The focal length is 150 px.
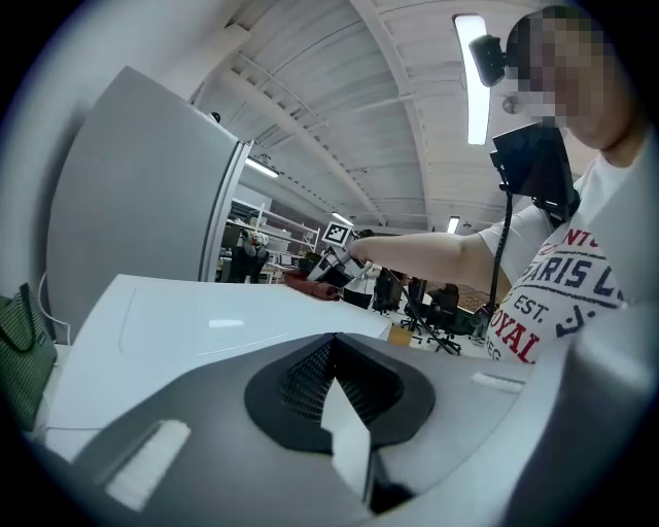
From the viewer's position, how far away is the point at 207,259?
0.470m

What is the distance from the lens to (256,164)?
2.285 m

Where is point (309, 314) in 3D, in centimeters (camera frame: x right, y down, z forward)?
(-3.7, 9.3, 26.5)

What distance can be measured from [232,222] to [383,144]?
287.5 cm

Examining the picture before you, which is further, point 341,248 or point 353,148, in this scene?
point 353,148

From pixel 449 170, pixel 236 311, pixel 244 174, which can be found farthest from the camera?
pixel 244 174

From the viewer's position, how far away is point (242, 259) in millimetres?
1763

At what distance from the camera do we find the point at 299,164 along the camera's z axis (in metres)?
2.875

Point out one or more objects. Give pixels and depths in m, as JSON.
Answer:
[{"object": "cloth", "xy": [312, 285], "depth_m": 0.396}]

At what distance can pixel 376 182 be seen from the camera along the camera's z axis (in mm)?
3032

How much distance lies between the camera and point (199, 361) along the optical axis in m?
0.098

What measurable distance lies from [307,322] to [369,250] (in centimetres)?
23.8

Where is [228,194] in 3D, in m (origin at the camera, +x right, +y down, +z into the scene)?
(-0.371, -0.247, 0.479)

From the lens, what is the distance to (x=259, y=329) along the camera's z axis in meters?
0.169

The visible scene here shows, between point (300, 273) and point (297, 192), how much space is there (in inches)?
164.20

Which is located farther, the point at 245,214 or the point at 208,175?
the point at 245,214

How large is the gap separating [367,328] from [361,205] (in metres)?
4.506

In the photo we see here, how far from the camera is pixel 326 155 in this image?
7.718 feet
